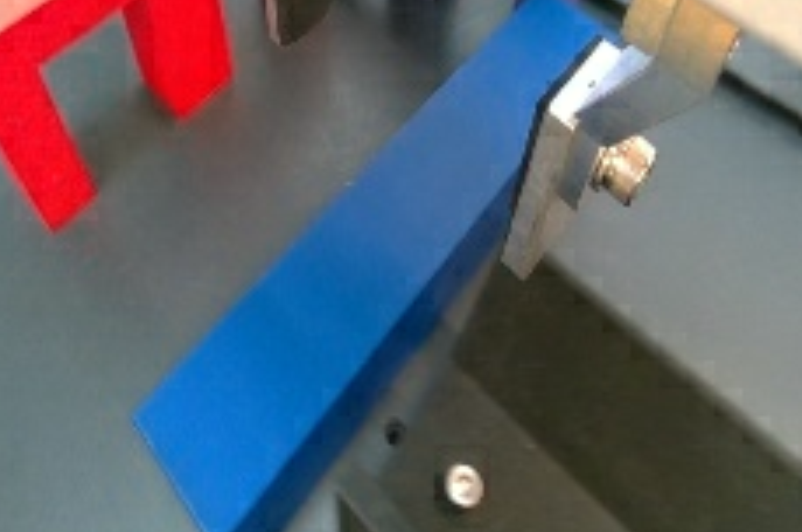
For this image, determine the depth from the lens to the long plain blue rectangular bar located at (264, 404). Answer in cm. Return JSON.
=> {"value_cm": 14.7}
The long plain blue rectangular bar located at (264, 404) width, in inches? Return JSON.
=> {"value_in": 1.9}
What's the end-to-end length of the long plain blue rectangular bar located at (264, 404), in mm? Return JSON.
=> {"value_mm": 195}
